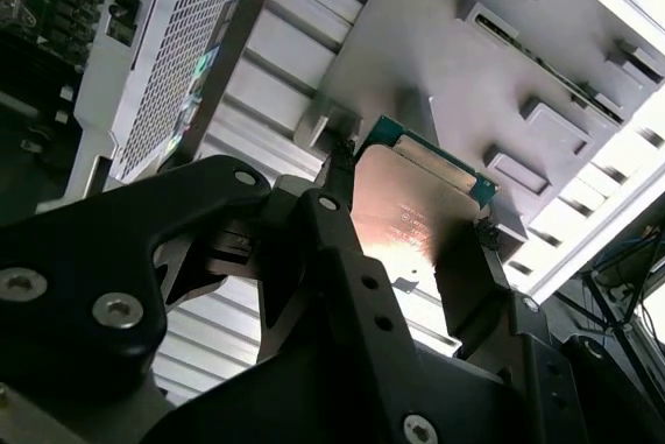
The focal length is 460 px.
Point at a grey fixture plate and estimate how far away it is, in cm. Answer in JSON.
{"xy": [415, 41], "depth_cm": 33.4}
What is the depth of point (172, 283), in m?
0.094
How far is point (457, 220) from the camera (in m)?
0.148
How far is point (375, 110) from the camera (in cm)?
36.2
